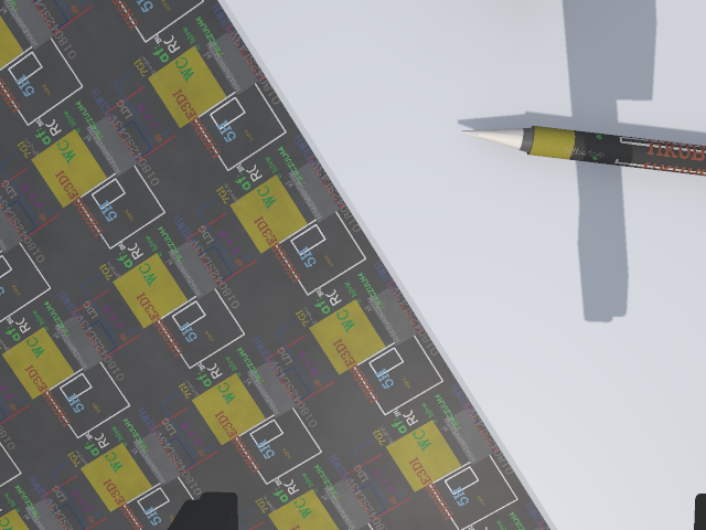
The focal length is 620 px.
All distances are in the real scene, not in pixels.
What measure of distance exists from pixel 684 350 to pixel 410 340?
2.345ft

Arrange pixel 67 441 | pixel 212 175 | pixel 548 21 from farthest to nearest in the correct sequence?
pixel 67 441
pixel 212 175
pixel 548 21

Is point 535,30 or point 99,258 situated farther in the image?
point 99,258

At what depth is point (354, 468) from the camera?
925mm

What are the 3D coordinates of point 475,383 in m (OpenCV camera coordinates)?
(0.038, 0.037, 0.191)

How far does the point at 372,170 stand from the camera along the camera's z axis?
185 millimetres

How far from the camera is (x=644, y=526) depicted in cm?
19.4

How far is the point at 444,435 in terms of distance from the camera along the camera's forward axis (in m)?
0.910

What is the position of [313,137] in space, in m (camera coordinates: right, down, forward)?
(-0.012, -0.038, 0.185)

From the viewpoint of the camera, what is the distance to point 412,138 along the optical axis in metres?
0.183

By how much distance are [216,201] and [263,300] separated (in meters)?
0.157

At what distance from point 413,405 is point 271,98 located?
0.483 metres

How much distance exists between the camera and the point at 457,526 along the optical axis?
0.926 m

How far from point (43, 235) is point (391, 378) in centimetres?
55.0

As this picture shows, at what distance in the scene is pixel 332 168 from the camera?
0.610 ft

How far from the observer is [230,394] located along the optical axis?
92.3 centimetres

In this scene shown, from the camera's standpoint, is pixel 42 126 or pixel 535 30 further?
pixel 42 126
